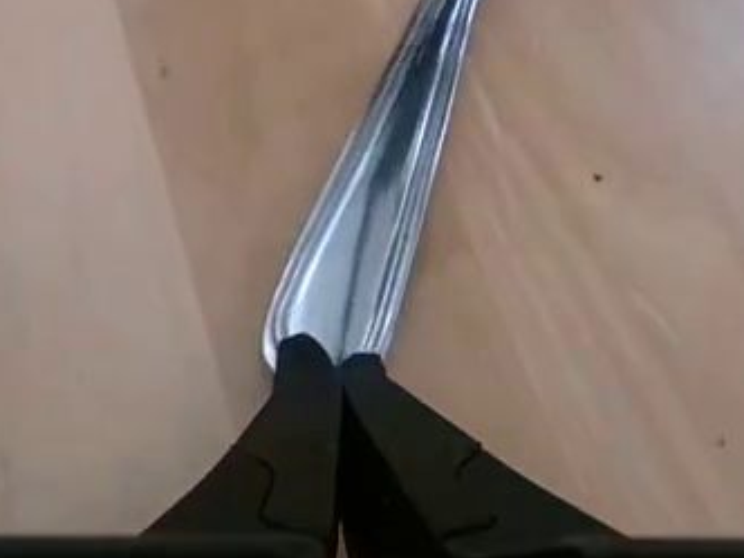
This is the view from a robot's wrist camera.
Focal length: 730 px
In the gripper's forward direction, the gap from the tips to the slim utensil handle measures 0.01 m.
